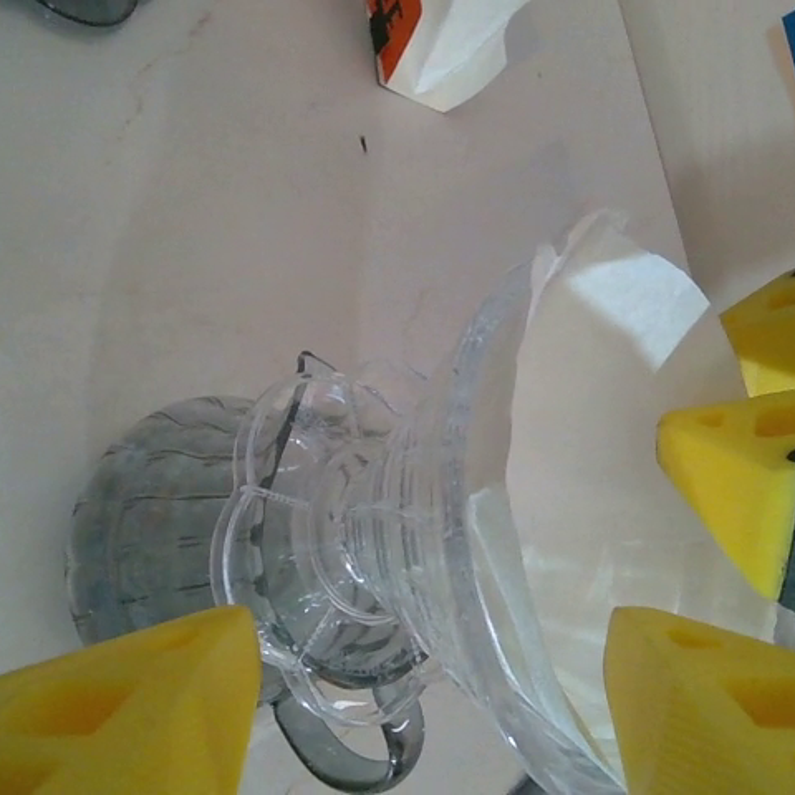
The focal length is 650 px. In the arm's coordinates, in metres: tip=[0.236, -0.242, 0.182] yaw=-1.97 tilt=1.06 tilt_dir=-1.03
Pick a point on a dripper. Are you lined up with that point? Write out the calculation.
Dripper: pixel (472, 499)
Spot straight below the gripper: (434, 639)
Gap right in the image ≈ -0.002 m
Gap up in the image ≈ 0.019 m
Image right, in the arm's axes = (cos(yaw), sin(yaw)) = (cos(-1.97), sin(-1.97)) = (-0.389, -0.921)
Image up, in the arm's axes = (-sin(yaw), cos(yaw)) = (0.921, -0.389)
Move = gap right · image right + gap up · image up = -0.002 · (-0.389, -0.921) + 0.019 · (0.921, -0.389) = (0.018, -0.006) m
New position = tip + move = (0.236, -0.242) + (0.018, -0.006) = (0.254, -0.248) m
Length of the move = √(0.018² + (-0.006)²) = 0.019 m
Lined up (within 0.02 m)? 0.019 < 0.02, so yes
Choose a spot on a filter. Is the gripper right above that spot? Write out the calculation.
Filter: pixel (623, 322)
Spot straight below the gripper: (434, 639)
Gap right in the image ≈ 0.050 m
Gap up in the image ≈ 0.064 m
Image right, in the arm's axes = (cos(yaw), sin(yaw)) = (cos(-1.97), sin(-1.97)) = (-0.389, -0.921)
Image up, in the arm's axes = (-sin(yaw), cos(yaw)) = (0.921, -0.389)
Move = gap right · image right + gap up · image up = 0.050 · (-0.389, -0.921) + 0.064 · (0.921, -0.389) = (0.039, -0.071) m
New position = tip + move = (0.236, -0.242) + (0.039, -0.071) = (0.275, -0.313) m
Length of the move = √(0.039² + (-0.071)²) = 0.081 m
Lined up (within 0.02 m)? 0.081 ≥ 0.02, so no
